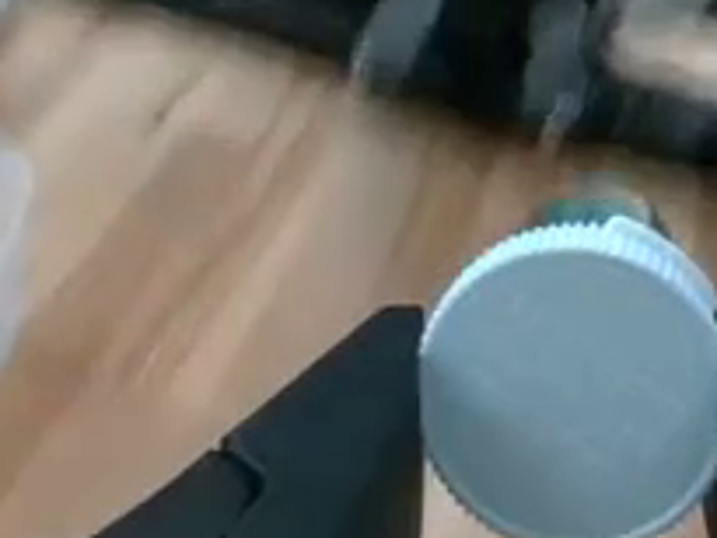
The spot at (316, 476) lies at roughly 7 cm from the camera.
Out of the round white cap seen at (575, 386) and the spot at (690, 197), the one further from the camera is the spot at (690, 197).
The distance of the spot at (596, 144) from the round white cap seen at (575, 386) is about 54 cm.
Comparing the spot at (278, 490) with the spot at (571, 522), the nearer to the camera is the spot at (278, 490).
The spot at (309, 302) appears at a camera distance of 49 cm.
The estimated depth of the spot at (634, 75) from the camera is 62 cm.
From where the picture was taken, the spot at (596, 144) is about 61 cm away.
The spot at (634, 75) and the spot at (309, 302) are 25 cm apart.
